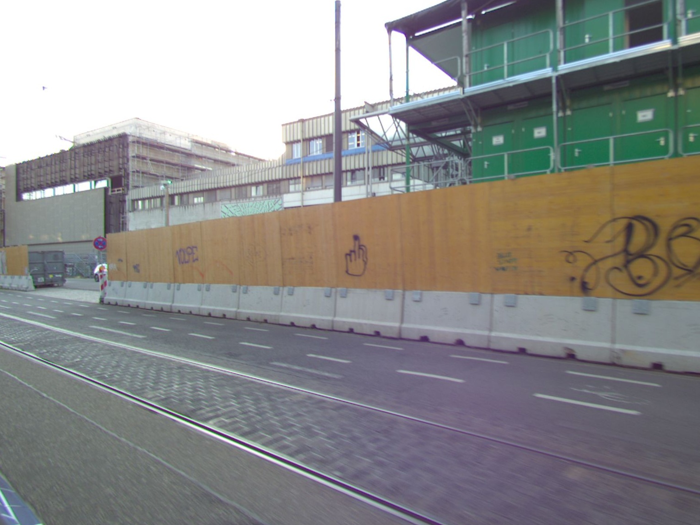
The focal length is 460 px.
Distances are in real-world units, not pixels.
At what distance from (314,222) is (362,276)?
203 centimetres

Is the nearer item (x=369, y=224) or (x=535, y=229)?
(x=535, y=229)

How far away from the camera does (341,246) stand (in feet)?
35.7

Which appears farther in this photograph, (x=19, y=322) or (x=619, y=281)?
(x=19, y=322)

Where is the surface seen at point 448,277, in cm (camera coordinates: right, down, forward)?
(193, 28, 898)

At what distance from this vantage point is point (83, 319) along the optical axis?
1471cm

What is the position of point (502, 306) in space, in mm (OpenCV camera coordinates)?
(2747, 761, 8187)

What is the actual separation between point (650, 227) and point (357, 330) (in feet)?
19.6

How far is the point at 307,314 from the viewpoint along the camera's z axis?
11.6 metres

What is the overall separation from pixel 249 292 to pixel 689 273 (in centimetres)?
1041

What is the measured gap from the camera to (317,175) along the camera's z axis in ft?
151

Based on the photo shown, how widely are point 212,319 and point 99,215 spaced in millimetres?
61876

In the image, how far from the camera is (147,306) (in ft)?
57.4

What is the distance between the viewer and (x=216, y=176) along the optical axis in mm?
66718

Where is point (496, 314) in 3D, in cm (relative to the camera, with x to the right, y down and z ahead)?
(266, 92, 827)

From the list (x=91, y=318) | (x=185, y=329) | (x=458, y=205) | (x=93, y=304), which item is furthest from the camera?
(x=93, y=304)

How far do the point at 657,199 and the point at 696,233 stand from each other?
0.67 metres

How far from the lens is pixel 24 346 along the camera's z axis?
30.9 ft

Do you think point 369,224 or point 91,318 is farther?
point 91,318

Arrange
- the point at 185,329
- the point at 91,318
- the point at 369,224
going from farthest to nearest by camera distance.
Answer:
the point at 91,318
the point at 185,329
the point at 369,224

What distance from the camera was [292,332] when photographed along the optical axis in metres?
11.2

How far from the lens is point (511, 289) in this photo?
8.11 metres

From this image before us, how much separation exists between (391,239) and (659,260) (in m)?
4.85
